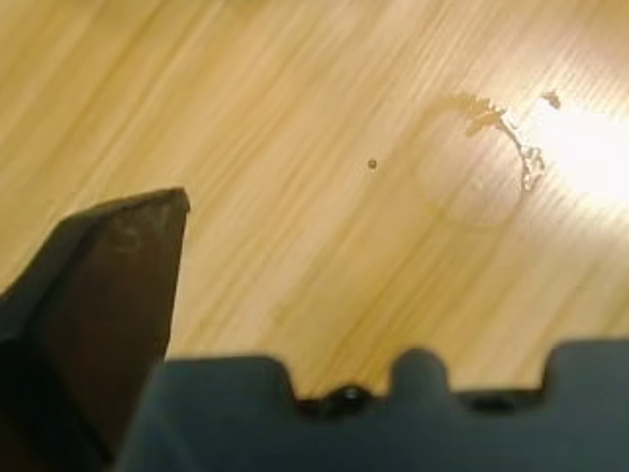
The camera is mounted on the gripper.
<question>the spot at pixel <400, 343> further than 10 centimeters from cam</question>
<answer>yes</answer>
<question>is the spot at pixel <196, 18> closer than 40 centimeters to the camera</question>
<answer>yes</answer>
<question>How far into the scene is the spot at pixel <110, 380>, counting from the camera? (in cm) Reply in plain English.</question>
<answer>The spot at pixel <110, 380> sits 9.5 centimeters from the camera.</answer>
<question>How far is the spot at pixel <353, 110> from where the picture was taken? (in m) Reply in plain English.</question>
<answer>The spot at pixel <353, 110> lies at roughly 0.244 meters from the camera.</answer>
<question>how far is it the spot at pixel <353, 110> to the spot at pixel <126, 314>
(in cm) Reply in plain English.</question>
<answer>The straight-line distance between the spot at pixel <353, 110> and the spot at pixel <126, 314> is 16.5 centimeters.</answer>
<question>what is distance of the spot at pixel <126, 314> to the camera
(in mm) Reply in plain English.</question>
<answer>The spot at pixel <126, 314> lies at roughly 100 millimeters from the camera.</answer>
